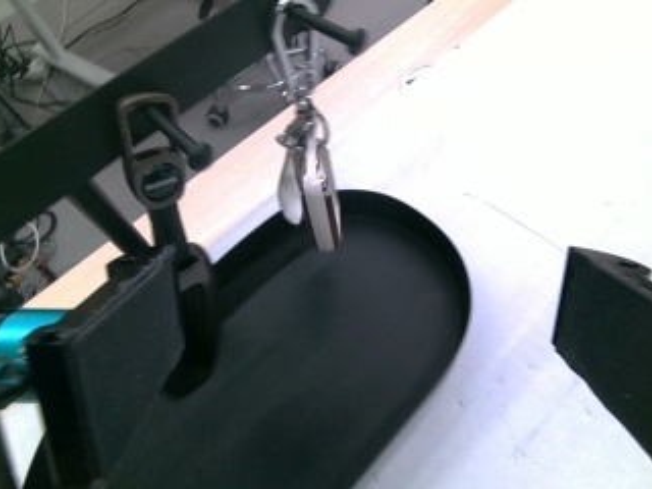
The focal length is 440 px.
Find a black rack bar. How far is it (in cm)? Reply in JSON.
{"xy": [45, 166], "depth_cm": 14.0}
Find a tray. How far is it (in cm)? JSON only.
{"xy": [402, 337], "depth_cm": 28.6}
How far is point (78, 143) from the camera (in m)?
0.143
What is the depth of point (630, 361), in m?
0.077
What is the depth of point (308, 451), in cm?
25.9
